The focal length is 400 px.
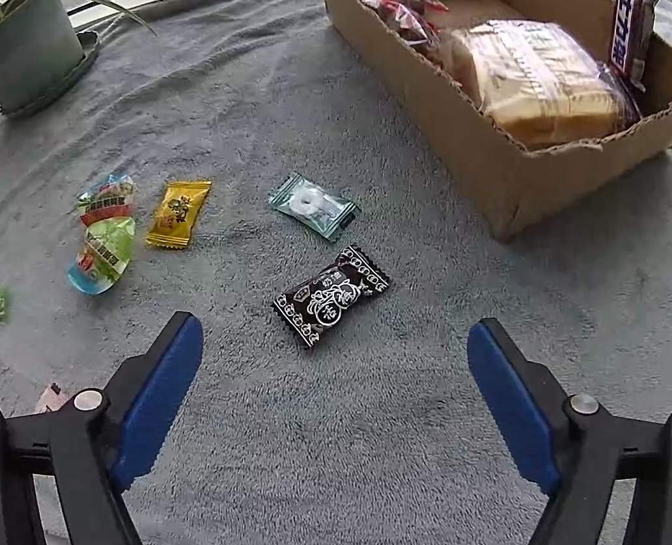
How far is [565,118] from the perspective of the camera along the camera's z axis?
0.162m

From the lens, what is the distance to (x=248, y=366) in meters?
0.178

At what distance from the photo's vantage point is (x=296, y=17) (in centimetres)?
30.3

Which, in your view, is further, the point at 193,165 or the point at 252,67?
the point at 252,67

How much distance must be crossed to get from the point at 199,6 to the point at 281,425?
42.2 centimetres

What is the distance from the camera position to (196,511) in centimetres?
14.9

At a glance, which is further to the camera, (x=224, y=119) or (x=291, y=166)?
(x=224, y=119)

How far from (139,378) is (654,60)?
305 mm

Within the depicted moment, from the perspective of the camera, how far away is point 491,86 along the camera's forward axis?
17.8 centimetres

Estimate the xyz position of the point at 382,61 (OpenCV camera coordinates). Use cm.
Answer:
(2.9, -12.6, 21.6)

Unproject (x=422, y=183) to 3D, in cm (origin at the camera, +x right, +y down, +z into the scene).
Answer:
(4.7, -4.7, 20.9)

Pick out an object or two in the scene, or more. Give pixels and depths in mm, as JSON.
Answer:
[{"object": "chocolate bar", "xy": [631, 27], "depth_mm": 163}, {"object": "black candy", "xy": [331, 294], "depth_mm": 179}, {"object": "cardboard box", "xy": [491, 166], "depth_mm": 157}, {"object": "yellow candy", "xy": [176, 214], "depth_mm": 212}, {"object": "bread bag", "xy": [539, 80], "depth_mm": 168}, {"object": "teal mint", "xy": [314, 207], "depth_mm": 206}]

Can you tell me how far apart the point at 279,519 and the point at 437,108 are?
7.84 inches

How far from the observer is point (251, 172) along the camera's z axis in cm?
22.9

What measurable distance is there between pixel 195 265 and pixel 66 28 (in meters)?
0.346

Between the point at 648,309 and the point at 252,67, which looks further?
the point at 252,67

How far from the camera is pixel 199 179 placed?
23.3 cm

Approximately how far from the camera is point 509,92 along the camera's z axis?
0.171 meters
